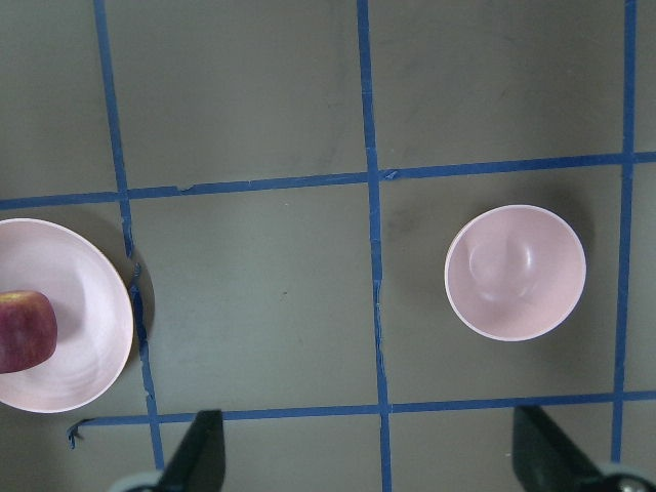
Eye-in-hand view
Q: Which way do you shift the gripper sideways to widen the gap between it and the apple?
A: Right
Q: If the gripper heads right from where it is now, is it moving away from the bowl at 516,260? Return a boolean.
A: False
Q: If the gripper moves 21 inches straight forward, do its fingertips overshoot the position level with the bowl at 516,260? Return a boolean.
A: True
